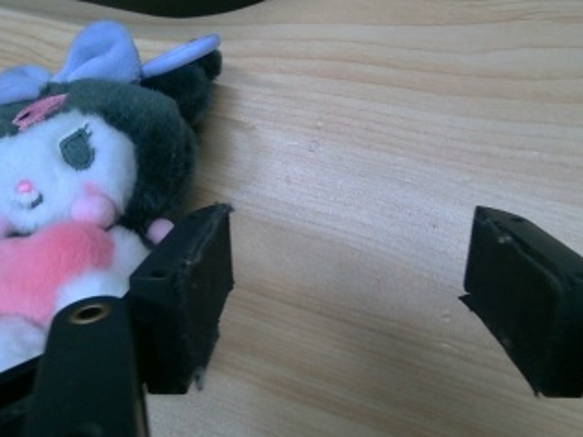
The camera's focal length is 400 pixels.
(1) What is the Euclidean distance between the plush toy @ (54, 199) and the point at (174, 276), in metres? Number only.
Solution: 0.060
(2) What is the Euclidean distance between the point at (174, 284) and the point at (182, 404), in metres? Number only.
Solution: 0.077
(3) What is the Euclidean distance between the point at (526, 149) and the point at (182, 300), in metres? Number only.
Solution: 0.138
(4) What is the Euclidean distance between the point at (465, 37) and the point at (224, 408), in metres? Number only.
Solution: 0.173
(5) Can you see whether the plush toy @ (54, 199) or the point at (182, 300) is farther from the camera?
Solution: plush toy @ (54, 199)
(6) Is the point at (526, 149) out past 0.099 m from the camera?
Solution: yes
